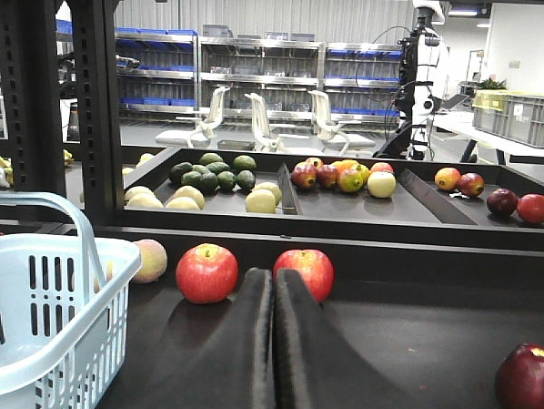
Input: How far is the surface at (404, 72) from where the picture was taken?
Output: ~234 cm.
Input: Where along the depth axis is the surface at (145, 296), counting from the camera?
Output: ~74 cm.
Input: Of the surface at (418, 100) and the surface at (360, 241), which is a longer way from the camera?
Output: The surface at (418, 100).
Input: Along the viewing direction, how far away is the surface at (372, 176)?
Output: ~136 cm.
Input: How far away from the viewer does the surface at (81, 125) sit?
Output: ~81 cm.
Input: Tell me the distance from the viewpoint to the surface at (431, 76).
Output: ~216 cm.
